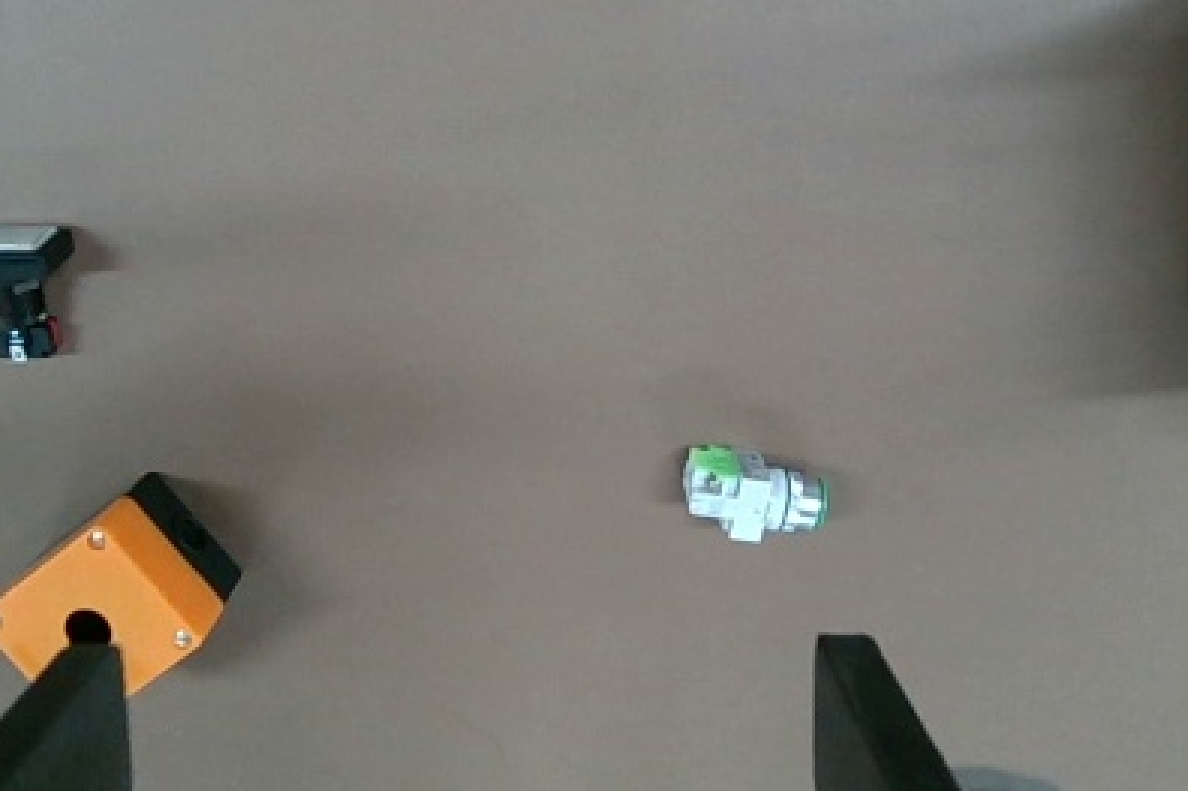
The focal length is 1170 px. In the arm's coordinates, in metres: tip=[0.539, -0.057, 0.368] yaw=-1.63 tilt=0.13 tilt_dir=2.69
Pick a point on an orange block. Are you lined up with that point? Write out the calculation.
Orange block: at (136, 581)
Spot straight below the gripper: (567, 196)
Gap right in the image ≈ -0.187 m
Gap up in the image ≈ -0.155 m
Image right, in the arm's axes = (cos(yaw), sin(yaw)) = (cos(-1.63), sin(-1.63)) = (-0.059, -0.998)
Image up, in the arm's axes = (-sin(yaw), cos(yaw)) = (0.998, -0.059)
Move = gap right × image right + gap up × image up = -0.187 × (-0.059, -0.998) + (-0.155) × (0.998, -0.059) = (-0.144, 0.196) m
Goal = tip + move = (0.539, -0.057) + (-0.144, 0.196) = (0.395, 0.139) m
Distance to move = √((-0.144)² + 0.196²) = 0.243 m
Lined up (within 0.02 m)? 0.243 ≥ 0.02, so no
